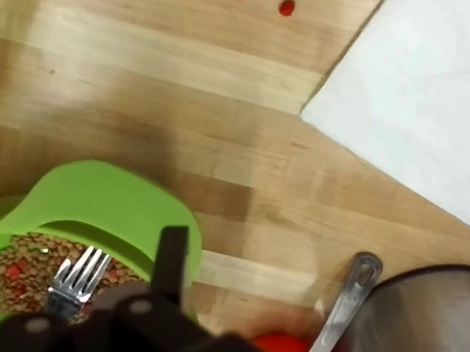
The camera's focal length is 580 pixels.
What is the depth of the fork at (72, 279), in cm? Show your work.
Actual size ≈ 2.6 cm
Edge pixels: (58, 271), (93, 291)
Size in the image = √((93 − 58)² + (291 − 271)²) = 40 px
Distance = focal length × actual size ÷ size in the image = 580 × 2.6 ÷ 40 = 37.7 cm
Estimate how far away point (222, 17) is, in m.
0.312
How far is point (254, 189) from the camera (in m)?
0.359
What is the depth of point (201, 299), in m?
0.401
